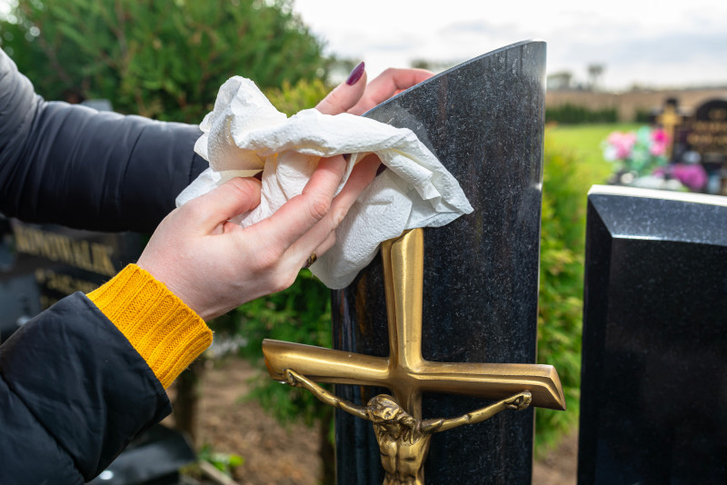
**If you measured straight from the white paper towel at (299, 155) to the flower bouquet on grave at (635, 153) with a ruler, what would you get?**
3.41 meters

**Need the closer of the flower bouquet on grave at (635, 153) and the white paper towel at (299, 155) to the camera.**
The white paper towel

